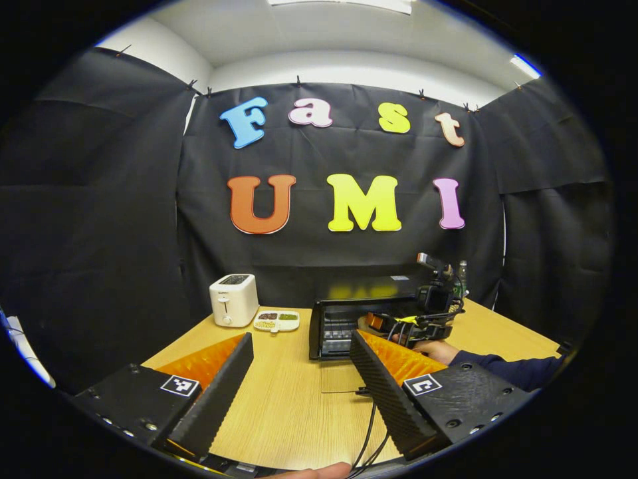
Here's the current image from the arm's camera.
How much distance separates the camera from the surface at (449,129)? Give it in centimeters. -> 95.9 cm
Which is farther out, the surface at (442,208) or the surface at (147,217)? -> The surface at (442,208)
State how much farther from the camera the surface at (181,136) is than the surface at (229,393). Give it in centimeters. -> 71.8 cm
How far is the surface at (374,223) from me, looking through this camera? Give it in centimeters. -> 93.9 cm
Distance between the surface at (147,217) and the surface at (230,136) please
Give it in centimeters. -> 58.7 cm
please estimate depth for the surface at (230,136)
Give it in centimeters. -> 87.0 cm
